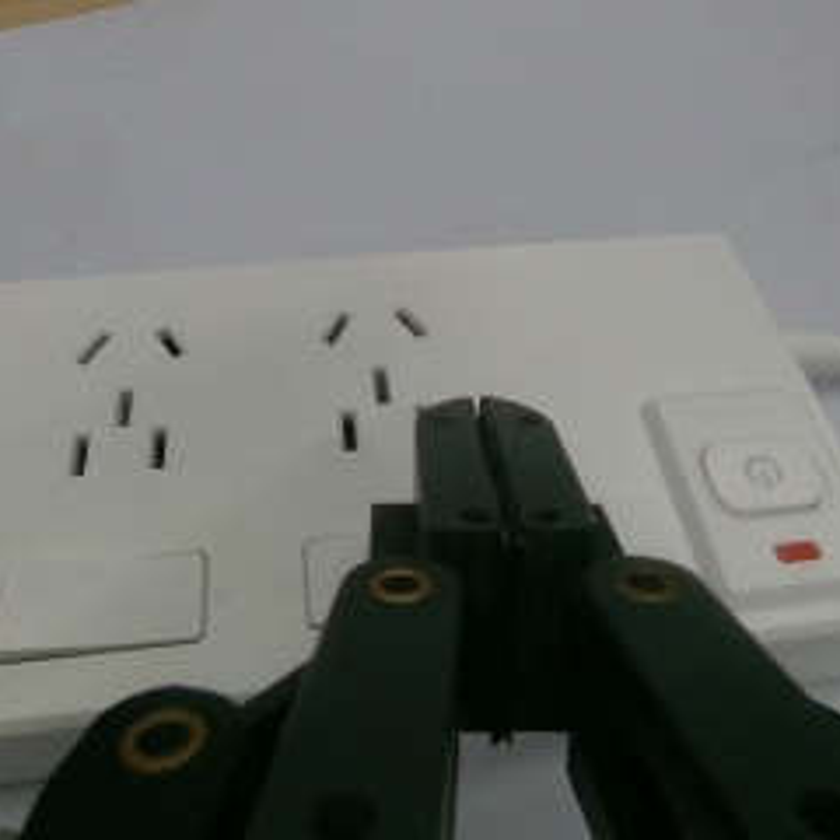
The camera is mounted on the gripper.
the power button z distance from camera = 12.2 centimetres.
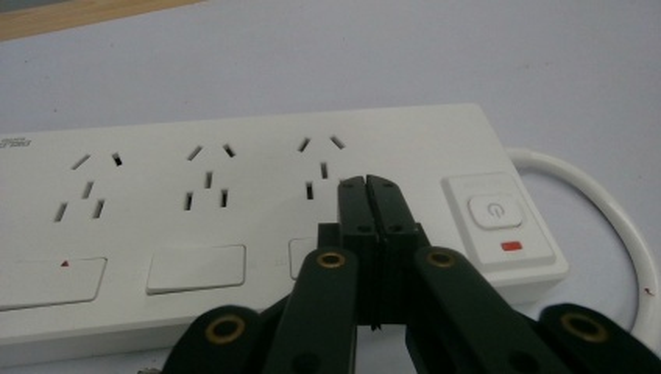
the power button z distance from camera = 12.2 centimetres.
